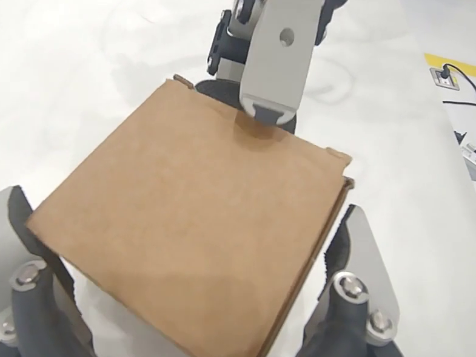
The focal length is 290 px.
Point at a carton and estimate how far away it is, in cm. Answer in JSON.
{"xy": [190, 197], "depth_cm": 9.6}
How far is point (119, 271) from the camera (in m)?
0.083
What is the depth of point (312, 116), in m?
0.242
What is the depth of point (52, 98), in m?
0.223
